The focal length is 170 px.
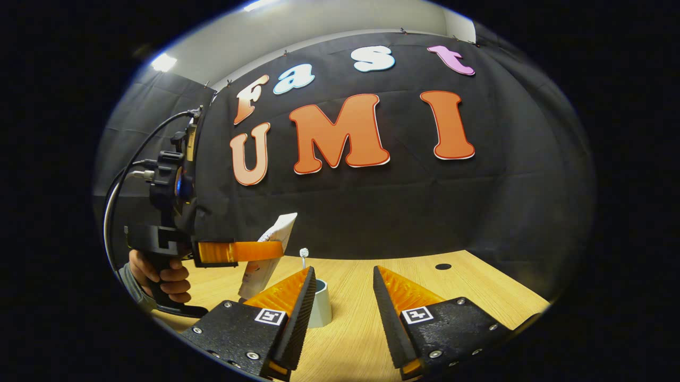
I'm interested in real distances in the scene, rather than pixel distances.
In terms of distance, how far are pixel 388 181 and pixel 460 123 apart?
1.158 feet

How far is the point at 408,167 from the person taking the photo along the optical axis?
1.684 feet

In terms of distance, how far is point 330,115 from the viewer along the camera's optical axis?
56.7 cm

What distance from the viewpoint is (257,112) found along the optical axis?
26.86 inches

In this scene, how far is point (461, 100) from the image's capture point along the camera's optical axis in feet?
1.294

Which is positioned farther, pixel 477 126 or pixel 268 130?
pixel 268 130

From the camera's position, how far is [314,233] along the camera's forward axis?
664 mm

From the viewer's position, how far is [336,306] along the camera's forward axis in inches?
11.53

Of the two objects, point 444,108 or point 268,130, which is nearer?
point 444,108

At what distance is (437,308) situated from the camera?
61 millimetres

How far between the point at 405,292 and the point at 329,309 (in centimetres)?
22.7

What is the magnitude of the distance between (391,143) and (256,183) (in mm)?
609

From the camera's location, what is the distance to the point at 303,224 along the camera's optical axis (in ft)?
2.215

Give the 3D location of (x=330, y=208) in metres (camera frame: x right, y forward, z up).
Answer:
(-0.046, 0.628, -0.051)

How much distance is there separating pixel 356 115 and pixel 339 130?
0.087 m

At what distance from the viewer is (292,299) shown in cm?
9.1

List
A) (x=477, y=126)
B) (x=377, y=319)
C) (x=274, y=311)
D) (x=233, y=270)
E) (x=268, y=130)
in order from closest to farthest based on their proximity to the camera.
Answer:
(x=274, y=311) → (x=377, y=319) → (x=477, y=126) → (x=233, y=270) → (x=268, y=130)

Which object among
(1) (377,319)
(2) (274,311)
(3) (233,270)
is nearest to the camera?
(2) (274,311)

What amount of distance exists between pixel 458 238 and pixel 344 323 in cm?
49.5

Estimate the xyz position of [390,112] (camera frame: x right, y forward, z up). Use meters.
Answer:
(0.163, 0.498, 0.325)

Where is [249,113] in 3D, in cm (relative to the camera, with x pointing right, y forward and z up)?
(-49.6, 70.4, 50.3)

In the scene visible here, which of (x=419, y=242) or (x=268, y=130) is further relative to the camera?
(x=268, y=130)

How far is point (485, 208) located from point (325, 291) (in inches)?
22.47
